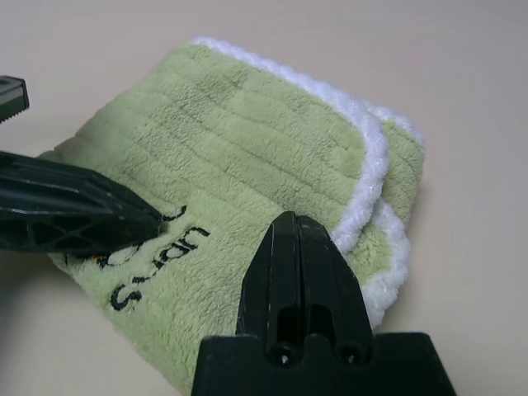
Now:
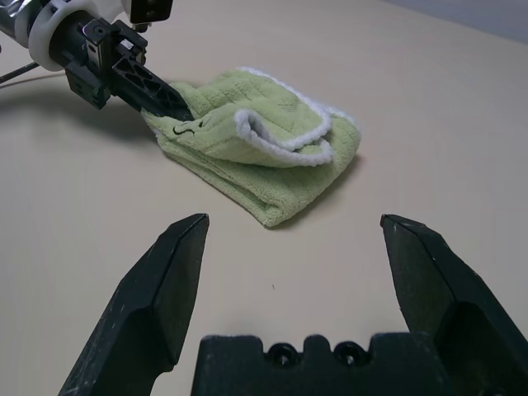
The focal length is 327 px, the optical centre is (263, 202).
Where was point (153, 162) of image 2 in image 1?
[82, 317]
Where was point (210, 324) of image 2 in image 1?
out of view
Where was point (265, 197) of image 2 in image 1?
hidden
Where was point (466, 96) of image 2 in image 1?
[514, 36]
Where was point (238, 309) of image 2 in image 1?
out of view
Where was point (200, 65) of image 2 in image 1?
[135, 74]
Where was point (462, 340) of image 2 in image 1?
on the gripper
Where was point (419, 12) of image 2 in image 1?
out of view
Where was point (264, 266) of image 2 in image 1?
out of view
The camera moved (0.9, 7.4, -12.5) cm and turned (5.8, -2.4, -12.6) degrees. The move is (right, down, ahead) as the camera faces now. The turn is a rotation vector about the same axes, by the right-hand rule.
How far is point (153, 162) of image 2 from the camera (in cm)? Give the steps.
Match in image 1: (82, 317)
Lens distortion: small
Without the rotation = (82, 317) rotated by (-5.8, 2.4, 12.6) degrees = (69, 310)
Parallax in y = 310 - 162 = 148 px
Pixels from centre = 310 - 202 = 108 px
Depth = (focal length * move down - pixels from centre * move ahead) / parallax = (327 * 7.4 - 108 * (-12.5)) / 148 = (2419.8 - (-1350)) / 148 = 3769.8 / 148 = 25.5 cm
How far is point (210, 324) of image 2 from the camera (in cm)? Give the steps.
Match in image 1: out of view, so can't triangulate
Depth by eye: about 16.3 cm
